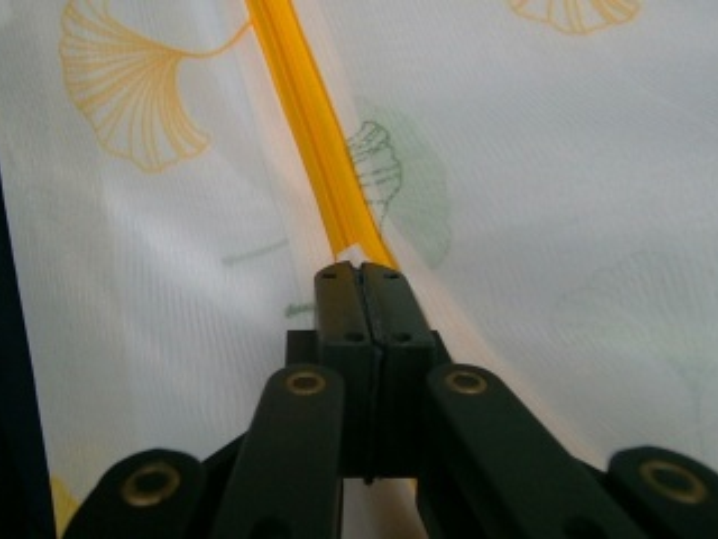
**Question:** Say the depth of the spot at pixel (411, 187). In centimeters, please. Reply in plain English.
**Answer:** The z-distance from the camera to the spot at pixel (411, 187) is 13.5 cm.

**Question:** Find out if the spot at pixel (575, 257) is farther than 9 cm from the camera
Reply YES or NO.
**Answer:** YES

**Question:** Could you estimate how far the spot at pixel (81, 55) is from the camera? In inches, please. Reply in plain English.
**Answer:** The estimated depth of the spot at pixel (81, 55) from the camera is 5.3 in.

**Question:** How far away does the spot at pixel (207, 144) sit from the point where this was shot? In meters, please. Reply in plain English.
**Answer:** The camera sees the spot at pixel (207, 144) at a depth of 0.130 m.

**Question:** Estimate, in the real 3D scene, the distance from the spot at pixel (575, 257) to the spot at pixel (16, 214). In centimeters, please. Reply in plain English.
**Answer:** The real-world distance between the spot at pixel (575, 257) and the spot at pixel (16, 214) is approximately 14.8 cm.

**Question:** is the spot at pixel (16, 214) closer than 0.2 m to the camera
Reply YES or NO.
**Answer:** YES

